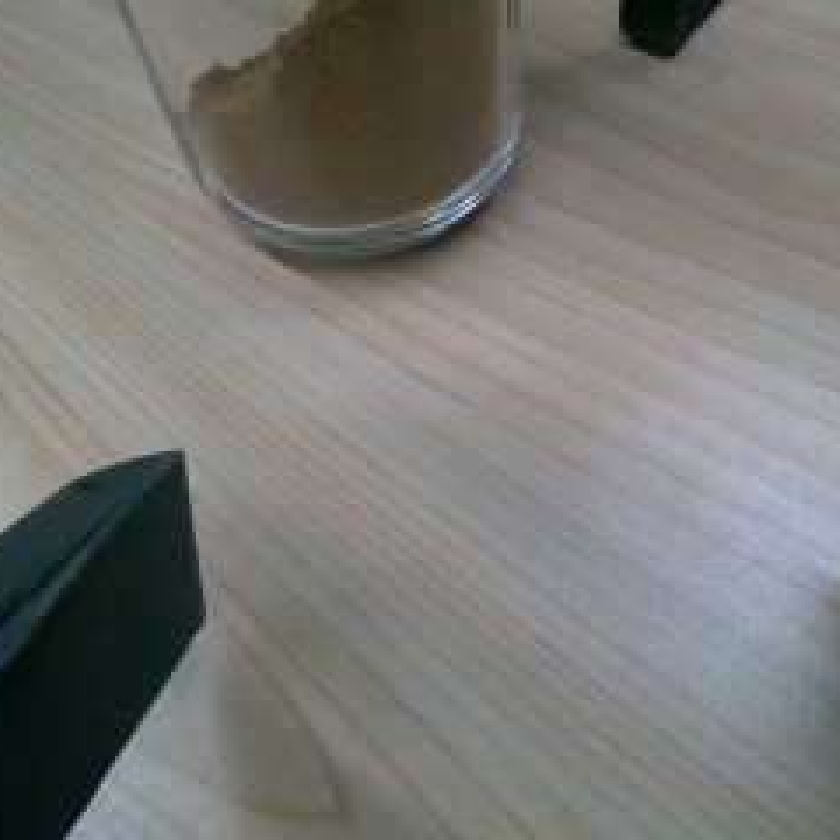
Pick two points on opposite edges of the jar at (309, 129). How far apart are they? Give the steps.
Real size ~ 7.1 cm
Edge pixels: (173, 129), (519, 129)
Size in the image = 519 - 173 = 346 px
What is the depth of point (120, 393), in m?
0.148
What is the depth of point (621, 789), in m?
0.112
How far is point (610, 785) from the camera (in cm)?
11.2
